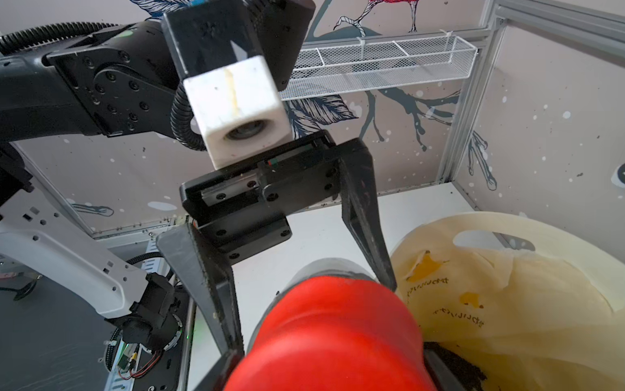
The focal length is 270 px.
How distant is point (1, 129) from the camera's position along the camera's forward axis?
23.1cm

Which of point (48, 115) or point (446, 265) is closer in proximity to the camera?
point (48, 115)

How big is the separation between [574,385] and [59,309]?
0.878m

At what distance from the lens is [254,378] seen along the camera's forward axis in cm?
7.0

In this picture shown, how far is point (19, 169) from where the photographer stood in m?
0.324

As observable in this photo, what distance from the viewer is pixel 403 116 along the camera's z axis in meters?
0.710

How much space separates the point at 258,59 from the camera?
0.341 ft

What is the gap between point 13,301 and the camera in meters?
0.616

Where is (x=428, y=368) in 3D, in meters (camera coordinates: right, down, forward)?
(0.036, 0.050, 0.081)

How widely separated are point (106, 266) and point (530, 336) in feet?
1.839

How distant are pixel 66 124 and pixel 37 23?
16.49 inches

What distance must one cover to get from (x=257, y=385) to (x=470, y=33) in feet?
2.394

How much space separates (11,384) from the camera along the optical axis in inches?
19.50

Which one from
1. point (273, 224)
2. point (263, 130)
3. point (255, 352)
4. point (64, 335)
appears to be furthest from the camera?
point (64, 335)

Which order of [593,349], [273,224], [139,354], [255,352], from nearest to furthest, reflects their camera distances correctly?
[255,352] < [273,224] < [593,349] < [139,354]

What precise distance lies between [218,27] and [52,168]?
75.3cm

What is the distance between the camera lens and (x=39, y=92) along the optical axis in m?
0.208

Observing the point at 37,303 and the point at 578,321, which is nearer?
the point at 578,321

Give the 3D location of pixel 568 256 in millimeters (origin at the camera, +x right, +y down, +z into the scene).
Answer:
(279, 62, 280)

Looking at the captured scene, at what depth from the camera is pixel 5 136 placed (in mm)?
236

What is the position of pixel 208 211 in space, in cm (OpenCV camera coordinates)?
(-6.7, 1.0, 18.0)

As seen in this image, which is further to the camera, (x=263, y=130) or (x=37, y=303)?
(x=37, y=303)

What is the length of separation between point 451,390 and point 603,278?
0.319 meters
